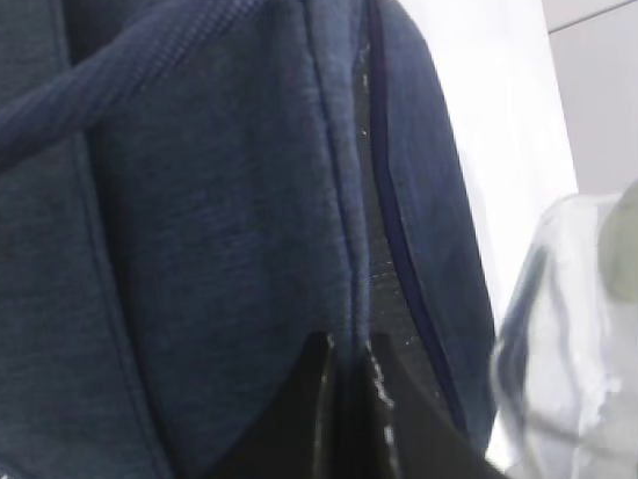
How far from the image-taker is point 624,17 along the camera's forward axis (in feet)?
2.37

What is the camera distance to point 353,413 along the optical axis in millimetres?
100

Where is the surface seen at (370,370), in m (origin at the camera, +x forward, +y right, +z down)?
(0.098, 0.009, 0.022)

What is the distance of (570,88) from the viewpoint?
0.78m

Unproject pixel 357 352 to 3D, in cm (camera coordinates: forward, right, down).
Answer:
(10.6, 0.7, 2.1)

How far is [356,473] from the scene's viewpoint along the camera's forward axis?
9.5cm

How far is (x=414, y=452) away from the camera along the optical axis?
0.07 meters

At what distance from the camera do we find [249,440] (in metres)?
0.08

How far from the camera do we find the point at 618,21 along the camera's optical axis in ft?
2.39

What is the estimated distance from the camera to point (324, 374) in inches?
3.81

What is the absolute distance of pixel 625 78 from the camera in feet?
2.43
